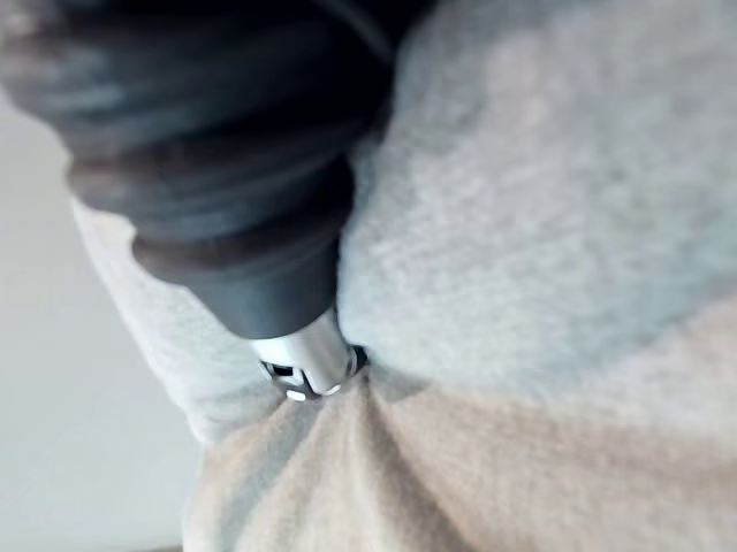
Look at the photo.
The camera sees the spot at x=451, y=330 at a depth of 6.5cm.
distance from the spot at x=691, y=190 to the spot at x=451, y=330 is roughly 3.8cm
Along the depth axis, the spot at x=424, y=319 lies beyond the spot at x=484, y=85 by 2.3cm.
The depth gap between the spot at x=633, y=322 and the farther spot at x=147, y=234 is 2.0cm.
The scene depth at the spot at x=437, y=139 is 5.2cm.
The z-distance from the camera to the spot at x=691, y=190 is 4.1cm.
